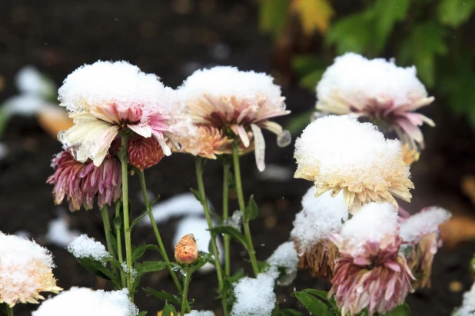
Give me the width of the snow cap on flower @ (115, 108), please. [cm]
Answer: It measures about 6.2 cm.
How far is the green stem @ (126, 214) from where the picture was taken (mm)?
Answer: Roughly 525 mm from the viewpoint.
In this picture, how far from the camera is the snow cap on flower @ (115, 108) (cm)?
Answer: The depth is 50.8 cm.
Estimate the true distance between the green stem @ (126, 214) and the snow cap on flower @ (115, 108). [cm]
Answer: roughly 6.0 cm
